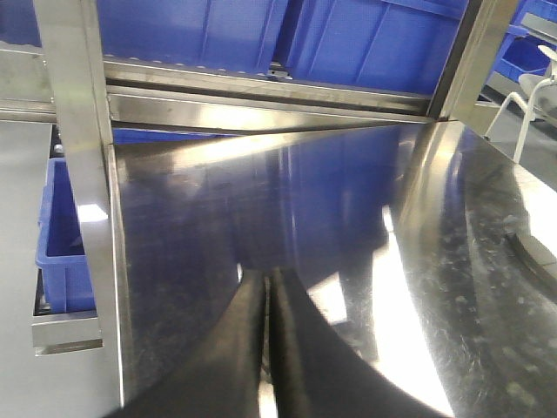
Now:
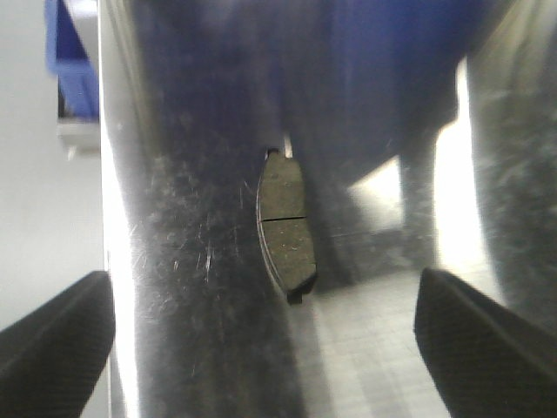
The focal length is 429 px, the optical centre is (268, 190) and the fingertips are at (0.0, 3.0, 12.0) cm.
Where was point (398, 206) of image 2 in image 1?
[343, 306]
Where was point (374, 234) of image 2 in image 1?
[328, 326]
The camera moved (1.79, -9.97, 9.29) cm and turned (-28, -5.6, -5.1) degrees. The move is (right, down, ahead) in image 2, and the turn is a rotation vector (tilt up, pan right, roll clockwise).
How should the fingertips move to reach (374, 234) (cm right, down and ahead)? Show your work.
Same point in image 1: (328, 326)
Lens distortion: small
With the camera's turn undone = (328, 326) rotated by (28, 5.6, 5.1) degrees = (367, 118)
Parallax in y = 118 - 234 = -116 px
Pixels from centre = 118 - 190 = -72 px
Depth = (focal length * move down - pixels from centre * move ahead) / parallax = (429 * (-9.97) - (-72) * 9.29) / (-116) = (-4277.13 - (-668.88)) / (-116) = -3608.25 / (-116) = 31.1 cm
Right of the camera = (x - centre x) * depth / focal length = (374 - 268) * 31.1 / 429 = 7.7 cm
Down from the camera = (y - centre y) * depth / focal length = (234 - 190) * 31.1 / 429 = 3.2 cm
Offset = (right, down, depth) - fingertips = (7.7, 3.2, 31.1) - (0.0, 3.0, 12.0) = (7.7, 0.2, 19.1) cm
Between the fingers? no
